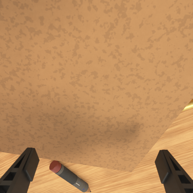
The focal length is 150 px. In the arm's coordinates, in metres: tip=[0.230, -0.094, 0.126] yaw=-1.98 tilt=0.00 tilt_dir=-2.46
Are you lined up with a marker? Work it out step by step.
Marker: pixel (69, 176)
Spot straight below the gripper: (97, 125)
Error right in the picture ≈ -0.048 m
Error up in the picture ≈ -0.176 m
Picture right, in the arm's axes = (cos(yaw), sin(yaw)) = (cos(-1.98), sin(-1.98)) = (-0.398, -0.917)
Picture up, in the arm's axes = (-sin(yaw), cos(yaw)) = (0.917, -0.398)
Move = error right × picture right + error up × picture up = -0.048 × (-0.398, -0.917) + (-0.176) × (0.917, -0.398) = (-0.142, 0.114) m
Goal = tip + move = (0.230, -0.094) + (-0.142, 0.114) = (0.088, 0.020) m
Distance to move = √((-0.142)² + 0.114²) = 0.182 m
Lined up (within 0.02 m)? 0.182 ≥ 0.02, so no
